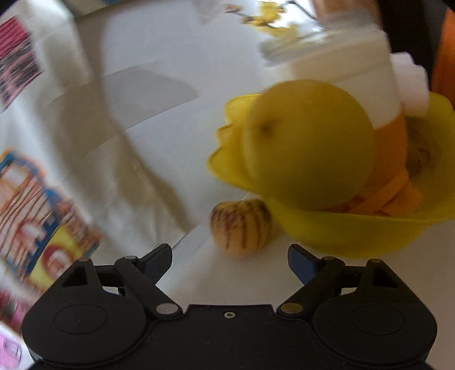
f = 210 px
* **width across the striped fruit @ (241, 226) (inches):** 2
